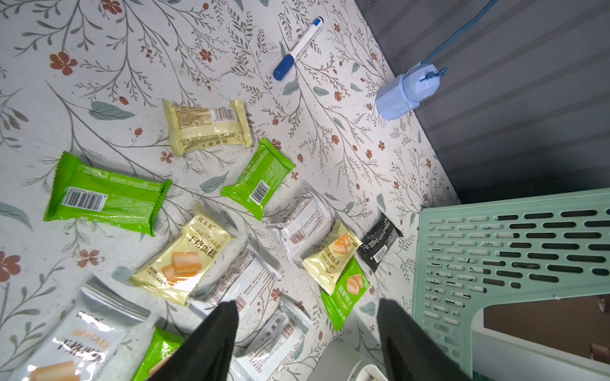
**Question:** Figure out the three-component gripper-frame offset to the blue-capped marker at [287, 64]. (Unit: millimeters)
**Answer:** 24mm left, 101mm up and 283mm forward in the hand's frame.

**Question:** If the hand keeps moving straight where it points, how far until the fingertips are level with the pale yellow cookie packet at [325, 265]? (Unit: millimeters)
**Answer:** 143mm forward.

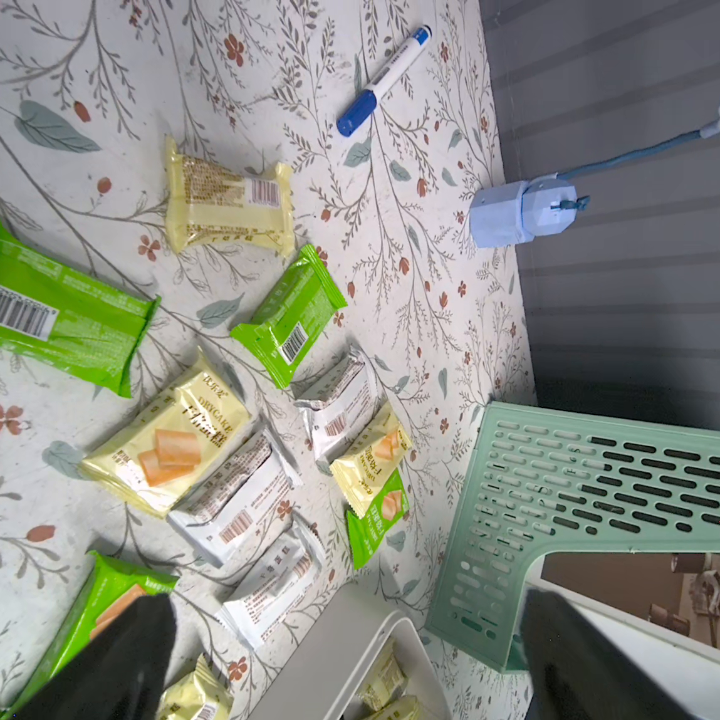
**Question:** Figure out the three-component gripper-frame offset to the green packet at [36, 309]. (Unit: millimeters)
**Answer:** 134mm left, 29mm up and 115mm forward in the hand's frame.

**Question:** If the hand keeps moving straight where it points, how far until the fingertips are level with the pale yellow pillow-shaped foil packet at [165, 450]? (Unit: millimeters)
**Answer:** 123mm forward.

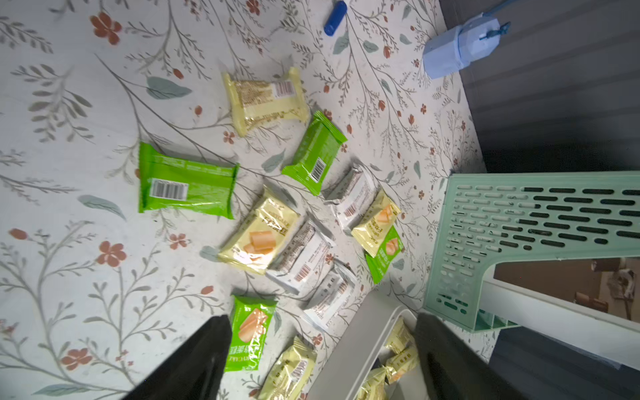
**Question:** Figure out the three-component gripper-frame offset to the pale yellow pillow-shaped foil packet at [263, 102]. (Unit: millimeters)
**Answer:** 55mm left, 69mm up and 177mm forward in the hand's frame.

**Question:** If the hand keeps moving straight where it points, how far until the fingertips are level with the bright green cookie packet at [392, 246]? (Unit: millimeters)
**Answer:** 224mm forward.

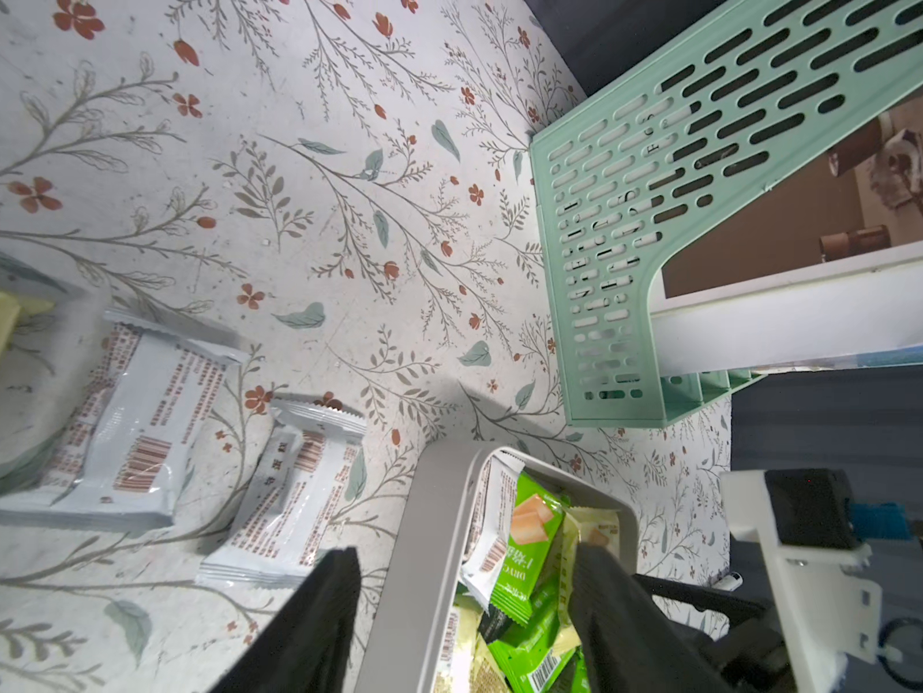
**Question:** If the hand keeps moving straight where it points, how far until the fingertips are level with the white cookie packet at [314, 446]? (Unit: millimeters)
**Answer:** 87mm forward.

